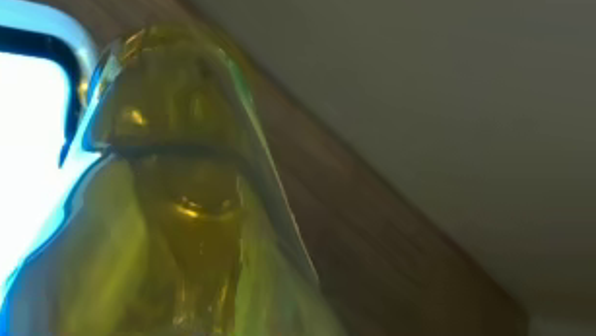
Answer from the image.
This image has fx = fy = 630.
What's the depth of point (272, 136) in this frame?
Answer:
0.397 m
How far off is point (360, 164) from whoever took this picture?
Answer:
0.485 m
Depth to point (327, 218), please.
Answer:
0.446 m
Tell me how far into the scene point (404, 160) sits, measured from the camera.
Answer:
0.463 m
Taking point (63, 63) as the closer one, how much farther is point (544, 74)?
Answer:
0.167 m
How far are point (327, 218) and point (595, 272) from each other?
Answer:
0.273 m
Tell me the distance from the viewpoint to point (595, 272).
Answer:
0.593 m
How far apart are point (404, 160) and point (544, 74) in real space, point to point?
Answer:
0.144 m
